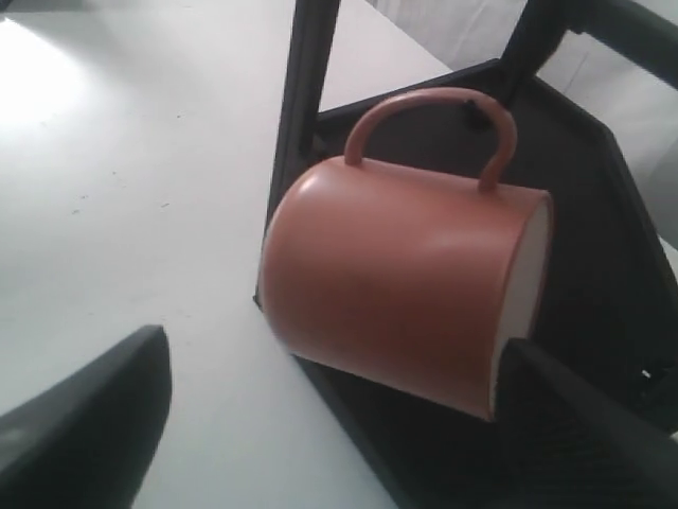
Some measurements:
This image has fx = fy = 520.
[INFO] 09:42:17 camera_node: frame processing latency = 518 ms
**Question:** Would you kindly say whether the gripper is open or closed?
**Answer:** It looks open.

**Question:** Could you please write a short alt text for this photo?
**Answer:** Reddish-pink mug lying on its side in a black rack

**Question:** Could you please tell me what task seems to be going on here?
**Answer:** The gripper seems to be picking up a mug from a black rack or placing it there.

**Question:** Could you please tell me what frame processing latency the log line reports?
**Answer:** The log line reports a frame processing latency of 518 ms.

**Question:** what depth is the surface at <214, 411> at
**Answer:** 365mm

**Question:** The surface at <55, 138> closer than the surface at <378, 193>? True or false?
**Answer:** False

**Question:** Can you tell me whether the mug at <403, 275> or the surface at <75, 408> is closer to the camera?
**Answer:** The surface at <75, 408>

